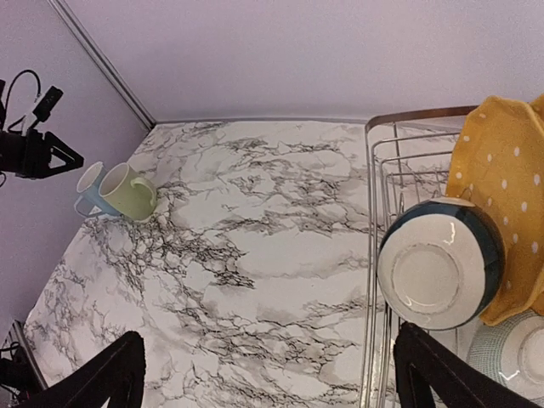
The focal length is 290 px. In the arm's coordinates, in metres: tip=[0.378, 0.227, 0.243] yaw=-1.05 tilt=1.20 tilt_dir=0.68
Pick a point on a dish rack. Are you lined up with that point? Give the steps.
Dish rack: pixel (399, 184)
Spot straight below the gripper: (350, 385)
Offset right in the picture ≈ 0.111 m
Offset up in the picture ≈ 0.240 m
Picture right, in the arm's axes = (cos(yaw), sin(yaw)) = (cos(-1.05), sin(-1.05)) = (0.498, -0.867)
Picture up, in the arm's axes = (-sin(yaw), cos(yaw)) = (0.867, 0.498)
Move = offset right · picture right + offset up · picture up = 0.111 · (0.498, -0.867) + 0.240 · (0.867, 0.498) = (0.263, 0.023) m
New position = tip + move = (0.378, 0.227) + (0.263, 0.023) = (0.641, 0.250) m
Distance to move = √(0.263² + 0.023²) = 0.264 m
Lined up (within 0.02 m)? 0.264 ≥ 0.02, so no
